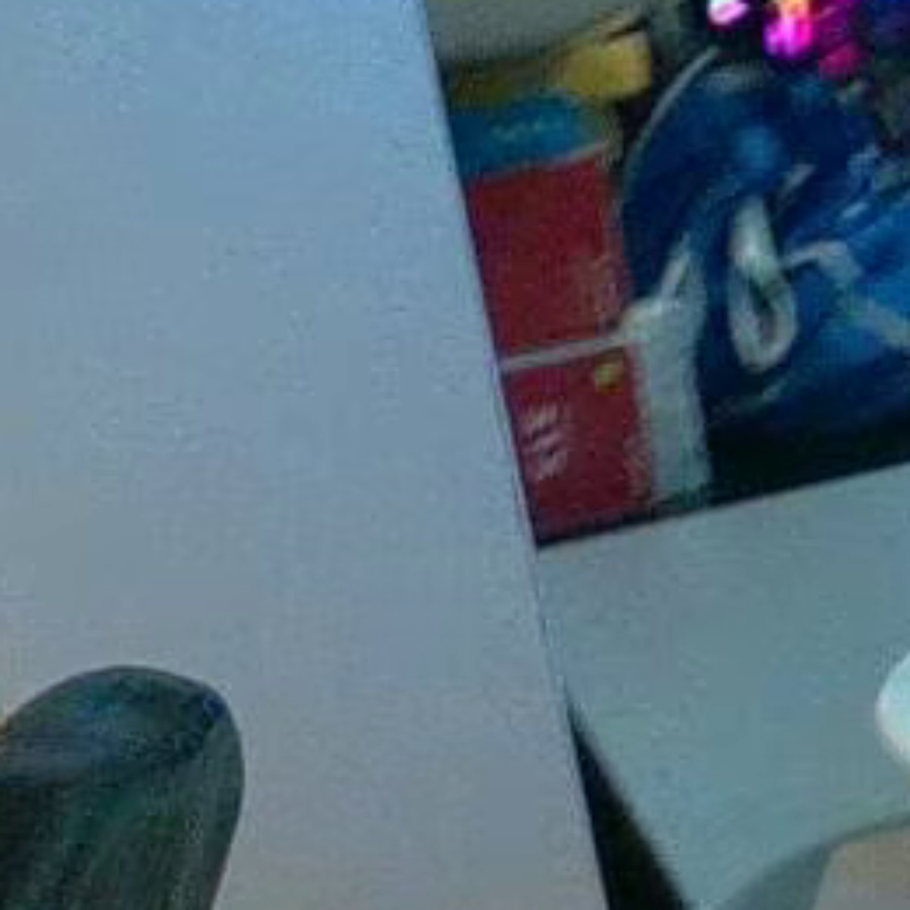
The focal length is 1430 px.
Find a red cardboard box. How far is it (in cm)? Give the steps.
Position in the image: (540, 218)
Opposite edges: (531, 164), (571, 338)
Size in the image = sqrt((571 - 531)^2 + (338 - 164)^2) = 179 px
True size: about 9.8 cm
Depth = focal length * true size / size in the image = 1430 * 9.8 / 179 = 78.3 cm
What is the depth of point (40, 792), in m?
0.076
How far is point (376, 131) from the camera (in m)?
0.210
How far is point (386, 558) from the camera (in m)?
0.229
